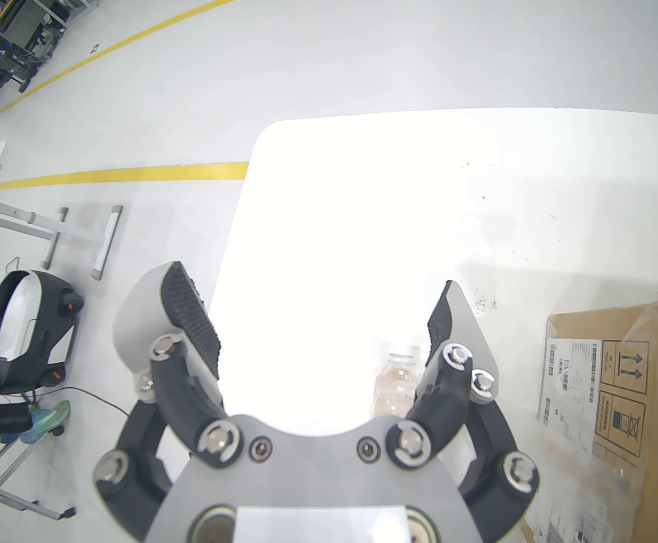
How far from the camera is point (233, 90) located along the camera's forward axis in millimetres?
1440

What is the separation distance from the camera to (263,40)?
146.0 centimetres

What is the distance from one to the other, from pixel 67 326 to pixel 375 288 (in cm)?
188.3

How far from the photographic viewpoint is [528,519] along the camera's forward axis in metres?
0.240

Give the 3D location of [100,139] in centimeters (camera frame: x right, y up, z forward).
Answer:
(-174.9, 101.5, 175.7)

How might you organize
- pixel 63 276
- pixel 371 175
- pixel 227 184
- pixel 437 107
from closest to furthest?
1. pixel 371 175
2. pixel 437 107
3. pixel 227 184
4. pixel 63 276

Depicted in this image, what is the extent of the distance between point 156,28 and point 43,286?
2224mm

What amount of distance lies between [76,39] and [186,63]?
2445 millimetres

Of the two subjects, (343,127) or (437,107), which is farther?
(437,107)

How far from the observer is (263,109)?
1.340m

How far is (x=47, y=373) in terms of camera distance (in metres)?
1.236

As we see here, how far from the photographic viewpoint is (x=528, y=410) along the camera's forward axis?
0.275 meters

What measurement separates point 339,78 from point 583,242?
1.353m

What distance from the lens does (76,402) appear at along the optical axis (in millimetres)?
1283

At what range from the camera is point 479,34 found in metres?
1.071

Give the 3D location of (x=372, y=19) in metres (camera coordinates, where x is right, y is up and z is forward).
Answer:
(0.229, 1.325, 1.260)

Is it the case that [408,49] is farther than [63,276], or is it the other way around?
[63,276]
